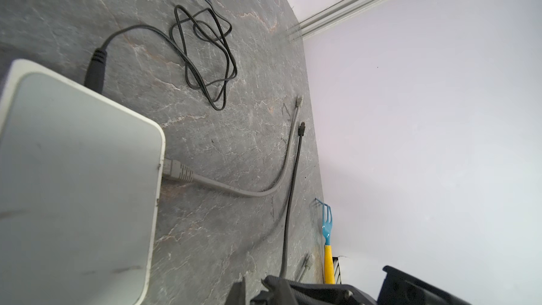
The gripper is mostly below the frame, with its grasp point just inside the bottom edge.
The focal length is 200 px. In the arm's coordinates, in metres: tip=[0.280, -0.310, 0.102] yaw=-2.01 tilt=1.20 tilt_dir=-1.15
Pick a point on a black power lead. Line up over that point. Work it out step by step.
Black power lead: pixel (95, 73)
Spot straight below the gripper: (142, 282)
Offset right in the picture ≈ -0.059 m
Offset up in the picture ≈ 0.104 m
Picture right, in the arm's axes = (cos(yaw), sin(yaw)) = (cos(-2.01), sin(-2.01)) = (-0.425, -0.905)
Picture up, in the arm's axes = (-sin(yaw), cos(yaw)) = (0.905, -0.425)
Move = offset right · picture right + offset up · picture up = -0.059 · (-0.425, -0.905) + 0.104 · (0.905, -0.425) = (0.119, 0.009) m
Target = tip + move = (0.280, -0.310) + (0.119, 0.009) = (0.399, -0.301) m
Length of the move = √(0.119² + 0.009²) = 0.119 m
Lined up before moving (within 0.02 m)? 0.119 ≥ 0.02, so no
